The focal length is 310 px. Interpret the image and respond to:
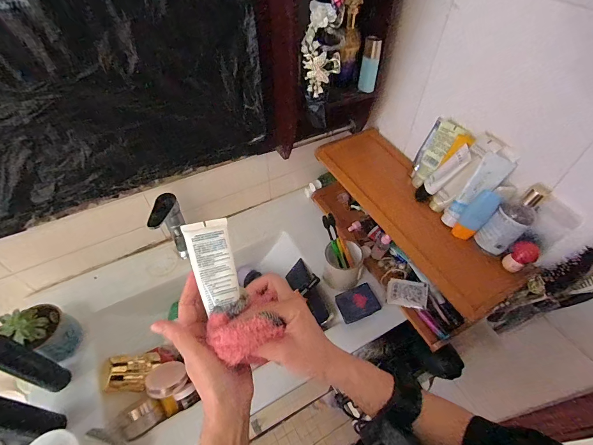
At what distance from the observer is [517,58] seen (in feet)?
1.590

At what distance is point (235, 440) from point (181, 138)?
0.524 m

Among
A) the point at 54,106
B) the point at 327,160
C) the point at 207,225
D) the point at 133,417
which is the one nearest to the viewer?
the point at 207,225

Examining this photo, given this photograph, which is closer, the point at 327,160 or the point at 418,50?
the point at 418,50

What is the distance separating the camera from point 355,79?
0.659 metres

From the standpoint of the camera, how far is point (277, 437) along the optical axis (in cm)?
70.4

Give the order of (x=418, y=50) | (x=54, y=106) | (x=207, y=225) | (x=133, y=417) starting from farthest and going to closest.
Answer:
(x=418, y=50) > (x=133, y=417) > (x=54, y=106) > (x=207, y=225)

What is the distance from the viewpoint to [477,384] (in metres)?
0.797

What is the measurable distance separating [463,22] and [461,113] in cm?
16.2

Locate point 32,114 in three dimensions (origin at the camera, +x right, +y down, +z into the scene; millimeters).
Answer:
(-401, -165, 471)

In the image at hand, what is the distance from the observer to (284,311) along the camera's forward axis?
33.5cm

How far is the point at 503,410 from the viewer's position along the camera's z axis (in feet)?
2.476

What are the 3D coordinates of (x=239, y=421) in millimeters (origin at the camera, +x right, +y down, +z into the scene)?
(-57, 200, 312)

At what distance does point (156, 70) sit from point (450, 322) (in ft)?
2.414

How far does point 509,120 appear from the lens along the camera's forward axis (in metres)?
0.562

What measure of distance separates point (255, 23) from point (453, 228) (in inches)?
20.44

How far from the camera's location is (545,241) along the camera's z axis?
0.516m

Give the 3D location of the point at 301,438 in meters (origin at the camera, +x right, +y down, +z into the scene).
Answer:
(0.011, 0.494, 0.708)

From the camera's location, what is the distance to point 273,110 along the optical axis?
64.9 cm

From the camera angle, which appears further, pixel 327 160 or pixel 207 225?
pixel 327 160

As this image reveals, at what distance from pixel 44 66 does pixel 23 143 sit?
0.133 metres

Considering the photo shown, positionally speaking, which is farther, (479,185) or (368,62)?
(368,62)

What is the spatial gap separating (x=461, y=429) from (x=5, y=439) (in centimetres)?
56.1
